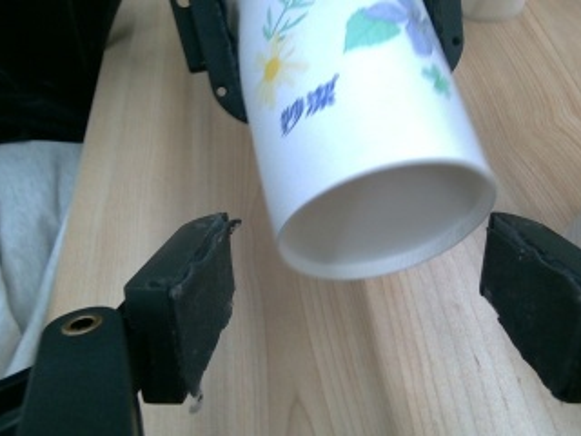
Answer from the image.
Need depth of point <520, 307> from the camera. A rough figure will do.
8 centimeters.
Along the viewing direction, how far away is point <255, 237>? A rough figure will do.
22 centimeters.
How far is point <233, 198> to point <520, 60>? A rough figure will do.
22 centimeters.
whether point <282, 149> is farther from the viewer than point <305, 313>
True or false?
False.
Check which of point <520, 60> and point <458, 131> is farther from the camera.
Point <520, 60>.
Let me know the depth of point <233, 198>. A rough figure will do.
24 centimeters.
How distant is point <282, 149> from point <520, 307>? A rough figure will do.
6 centimeters.
